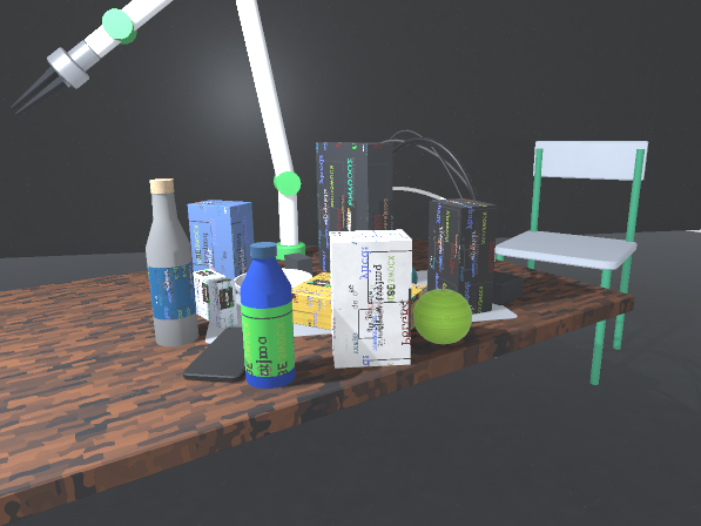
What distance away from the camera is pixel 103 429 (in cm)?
51.8

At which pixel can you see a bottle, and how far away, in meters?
[170, 271], 0.690 meters

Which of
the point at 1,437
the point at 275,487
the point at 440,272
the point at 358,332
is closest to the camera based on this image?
the point at 1,437

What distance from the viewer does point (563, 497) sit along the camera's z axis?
1288 mm

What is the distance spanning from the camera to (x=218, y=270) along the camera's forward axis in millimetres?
946

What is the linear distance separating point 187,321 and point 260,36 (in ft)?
2.143

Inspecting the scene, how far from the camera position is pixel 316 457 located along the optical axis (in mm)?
1456

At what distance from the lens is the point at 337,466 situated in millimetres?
1414

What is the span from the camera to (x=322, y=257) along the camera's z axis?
1088 millimetres

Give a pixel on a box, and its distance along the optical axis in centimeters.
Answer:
[215,298], 77.4 centimeters

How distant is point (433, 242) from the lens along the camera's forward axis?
2.800ft

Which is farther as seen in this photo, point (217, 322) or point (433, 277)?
point (433, 277)

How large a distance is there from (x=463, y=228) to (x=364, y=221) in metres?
0.202

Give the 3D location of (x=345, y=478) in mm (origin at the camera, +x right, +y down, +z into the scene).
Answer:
(-13, 577, 1366)

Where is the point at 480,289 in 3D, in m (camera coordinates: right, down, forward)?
(0.209, 0.042, 0.817)

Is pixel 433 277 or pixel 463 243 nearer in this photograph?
pixel 463 243

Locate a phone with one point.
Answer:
[220,359]

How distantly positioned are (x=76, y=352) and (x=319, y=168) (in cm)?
56.3

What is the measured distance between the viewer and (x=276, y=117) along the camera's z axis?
3.621 feet

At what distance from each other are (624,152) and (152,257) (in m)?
1.901
